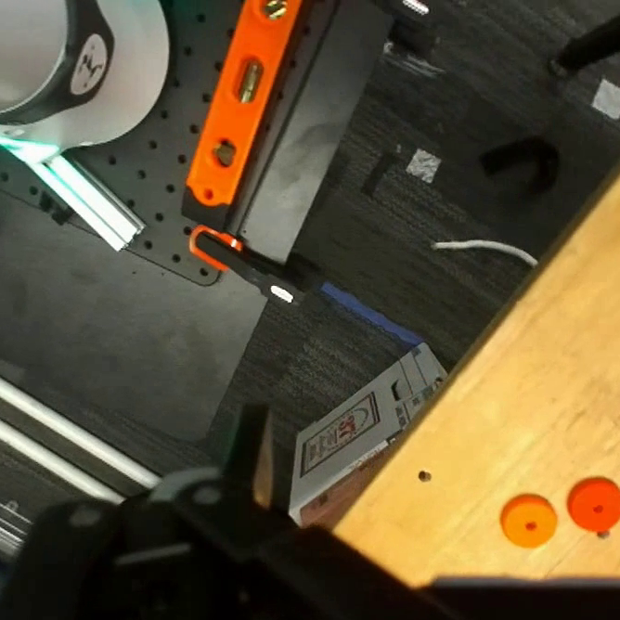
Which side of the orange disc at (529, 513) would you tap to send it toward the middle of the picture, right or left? right
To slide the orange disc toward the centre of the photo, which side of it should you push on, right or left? right
